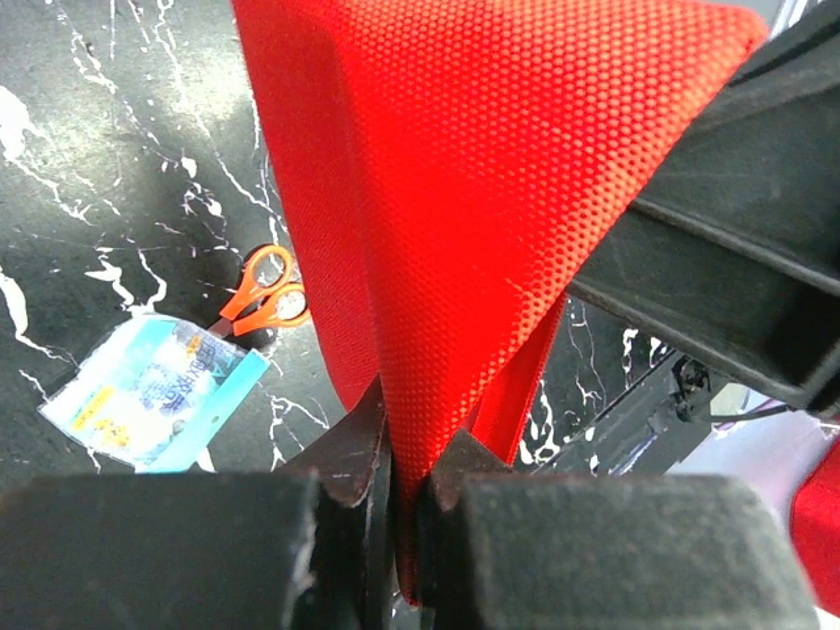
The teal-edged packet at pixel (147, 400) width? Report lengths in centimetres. Somewhere near 6.7 centimetres.
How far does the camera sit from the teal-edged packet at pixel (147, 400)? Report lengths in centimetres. Approximately 23.5 centimetres.
